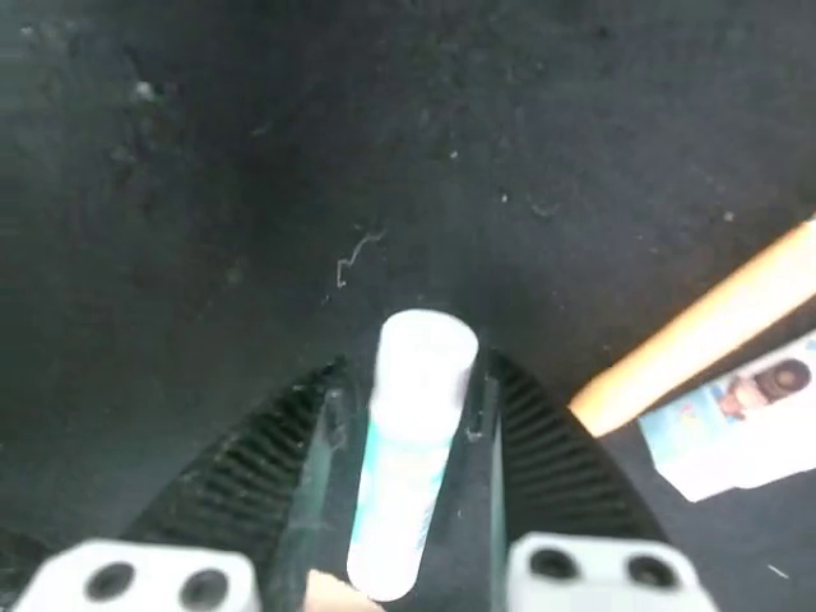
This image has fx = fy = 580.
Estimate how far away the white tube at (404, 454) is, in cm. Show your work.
Actual size ~ 1.8 cm
Opposite edges: (366, 445), (445, 465)
Size in pixels = sqrt((445 - 366)**2 + (465 - 445)**2) = 81 px
Depth = focal length * actual size / size in pixels = 580 * 1.8 / 81 = 12.9 cm
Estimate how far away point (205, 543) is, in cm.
8.2
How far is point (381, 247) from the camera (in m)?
0.118
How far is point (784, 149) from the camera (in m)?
0.103
